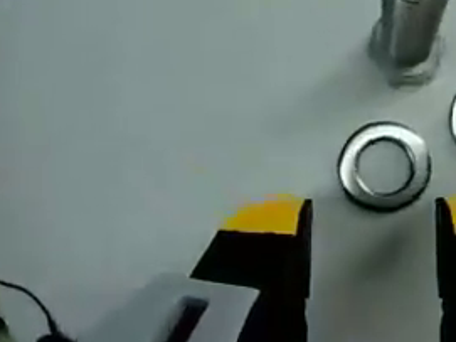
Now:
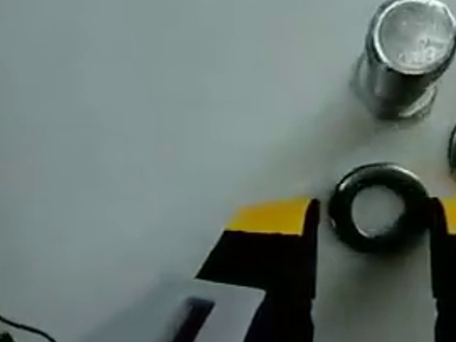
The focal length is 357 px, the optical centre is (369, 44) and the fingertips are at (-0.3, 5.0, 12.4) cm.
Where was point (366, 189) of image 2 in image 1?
[373, 145]
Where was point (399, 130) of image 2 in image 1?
[405, 92]
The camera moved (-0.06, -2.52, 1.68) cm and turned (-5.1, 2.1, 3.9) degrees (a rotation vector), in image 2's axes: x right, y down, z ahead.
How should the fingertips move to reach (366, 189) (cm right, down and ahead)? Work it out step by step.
Same point in image 1: (373, 145)
Lens distortion: too large to triangulate
Depth ~ 12.4 cm
Right of the camera ~ -0.1 cm
Down from the camera ~ 5.3 cm
Offset = (right, down, depth) - fingertips = (-0.1, 5.3, 12.4) - (-0.3, 5.0, 12.4) = (0.2, 0.3, 0.0) cm
Between the fingers? yes
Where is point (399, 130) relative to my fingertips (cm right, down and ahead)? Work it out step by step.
Same point in image 1: (405, 92)
Lens distortion: small
Corrected for the turn = (405, 92) rotated by (5.1, -2.1, -3.9) degrees = (394, 58)
Disparity in y = 58 - 130 = -72 px
Pixels from centre = 58 - 44 = 14 px
Depth = (focal length * move down - pixels from centre * move ahead) / disparity = (357 * (-2.52) - 14 * 1.68) / (-72) = (-899.64 - 23.52) / (-72) = -923.16 / (-72) = 12.8 cm
Right of the camera = (x - centre x) * depth / focal length = (399 - 369) * 12.8 / 357 = 1.1 cm
Down from the camera = (y - centre y) * depth / focal length = (130 - 44) * 12.8 / 357 = 3.1 cm
Offset = (right, down, depth) - fingertips = (1.1, 3.1, 12.8) - (-0.3, 5.0, 12.4) = (1.4, -1.9, 0.4) cm
Between the fingers? no
